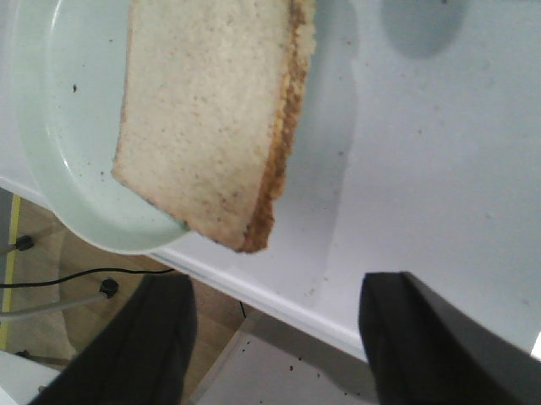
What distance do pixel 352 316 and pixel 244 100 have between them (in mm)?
96

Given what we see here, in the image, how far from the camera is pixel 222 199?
0.173m

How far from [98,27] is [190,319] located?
18.2cm

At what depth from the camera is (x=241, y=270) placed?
0.618ft

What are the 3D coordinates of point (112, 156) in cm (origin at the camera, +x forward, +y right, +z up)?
(22.1, -8.5, 2.0)

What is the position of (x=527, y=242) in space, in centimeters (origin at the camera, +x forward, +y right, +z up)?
(13.4, 8.1, -1.6)

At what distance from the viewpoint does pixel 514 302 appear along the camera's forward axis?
0.137 metres

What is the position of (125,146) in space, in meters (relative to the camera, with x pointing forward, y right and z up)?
(0.210, -0.075, 0.024)

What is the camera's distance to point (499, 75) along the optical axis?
13.6 centimetres

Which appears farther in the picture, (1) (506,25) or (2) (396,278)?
(1) (506,25)

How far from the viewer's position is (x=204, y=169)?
180 millimetres

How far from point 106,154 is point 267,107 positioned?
0.355 feet

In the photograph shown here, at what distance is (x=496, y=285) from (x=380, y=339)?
6.9 cm

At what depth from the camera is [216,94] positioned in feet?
0.577

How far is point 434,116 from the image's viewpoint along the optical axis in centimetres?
14.6

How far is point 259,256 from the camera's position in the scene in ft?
0.601

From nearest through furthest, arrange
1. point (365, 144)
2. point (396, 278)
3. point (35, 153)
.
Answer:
point (396, 278), point (365, 144), point (35, 153)

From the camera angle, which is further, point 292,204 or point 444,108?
point 292,204

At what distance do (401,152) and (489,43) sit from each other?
4.4 centimetres

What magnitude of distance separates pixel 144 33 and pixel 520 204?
0.175m

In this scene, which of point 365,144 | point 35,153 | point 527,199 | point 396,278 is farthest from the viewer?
point 35,153

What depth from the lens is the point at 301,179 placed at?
0.171 metres

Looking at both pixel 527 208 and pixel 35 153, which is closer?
pixel 527 208
